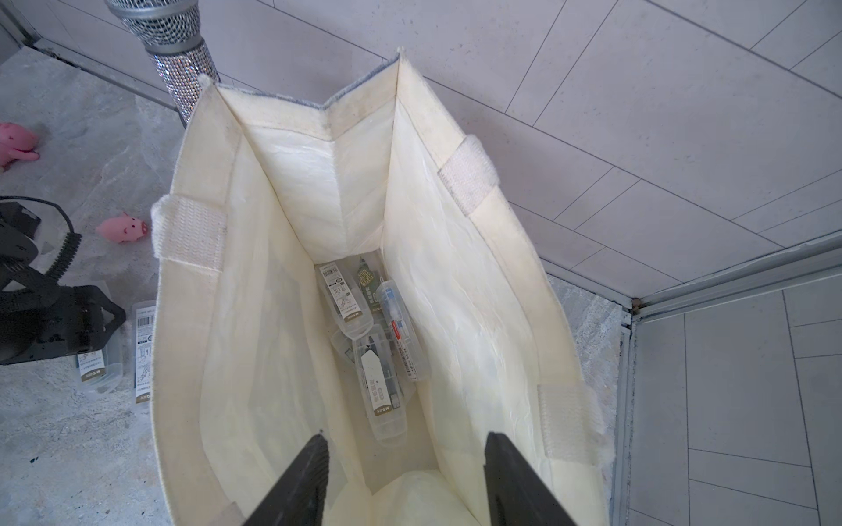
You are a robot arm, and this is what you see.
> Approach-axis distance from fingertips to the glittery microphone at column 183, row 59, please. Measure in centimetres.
About 18.4 centimetres
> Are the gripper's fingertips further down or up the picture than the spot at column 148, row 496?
Up
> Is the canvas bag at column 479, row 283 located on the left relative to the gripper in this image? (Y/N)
N
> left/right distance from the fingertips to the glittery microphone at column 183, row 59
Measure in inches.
Left: 6.3 inches
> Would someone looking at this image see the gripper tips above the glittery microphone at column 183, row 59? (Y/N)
N
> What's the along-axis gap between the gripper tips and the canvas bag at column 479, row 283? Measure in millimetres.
About 143 millimetres
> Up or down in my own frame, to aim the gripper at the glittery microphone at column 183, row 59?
Up
